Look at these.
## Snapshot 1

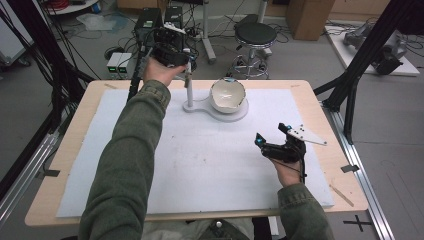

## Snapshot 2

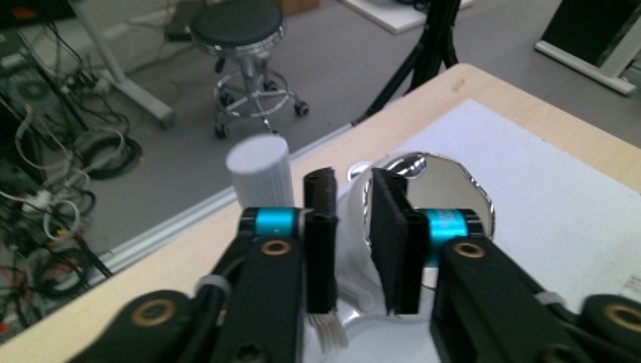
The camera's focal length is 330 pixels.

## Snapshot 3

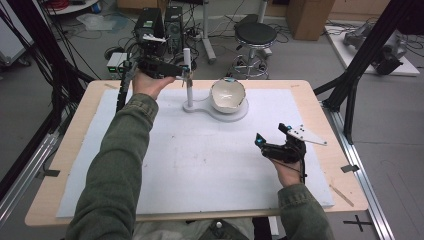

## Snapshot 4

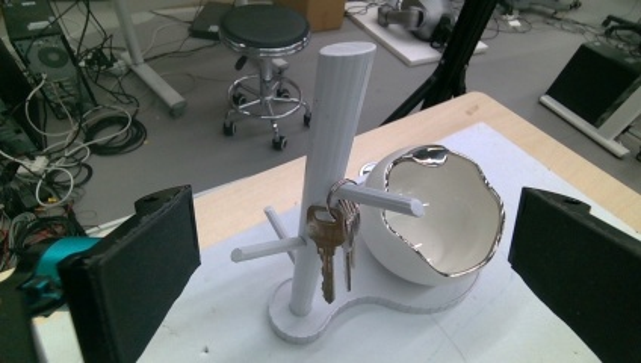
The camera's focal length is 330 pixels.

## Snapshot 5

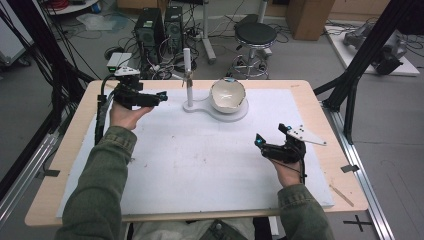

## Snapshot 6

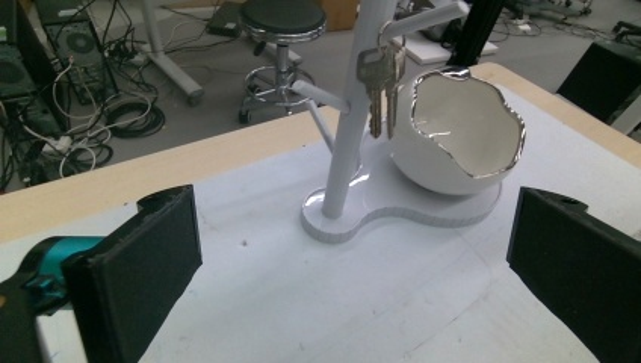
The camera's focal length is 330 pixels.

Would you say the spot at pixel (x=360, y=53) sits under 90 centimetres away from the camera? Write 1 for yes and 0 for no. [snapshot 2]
0

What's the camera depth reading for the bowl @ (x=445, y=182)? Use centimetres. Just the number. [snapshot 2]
31.7

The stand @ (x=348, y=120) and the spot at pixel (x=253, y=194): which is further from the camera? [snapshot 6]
spot at pixel (x=253, y=194)

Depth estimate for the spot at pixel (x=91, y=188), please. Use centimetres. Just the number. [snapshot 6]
33.9

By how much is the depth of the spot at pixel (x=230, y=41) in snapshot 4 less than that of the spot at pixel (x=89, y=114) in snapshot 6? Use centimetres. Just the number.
28.4

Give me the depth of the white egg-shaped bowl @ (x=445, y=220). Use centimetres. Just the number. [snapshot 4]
34.5

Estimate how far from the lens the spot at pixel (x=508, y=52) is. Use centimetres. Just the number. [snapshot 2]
181.1

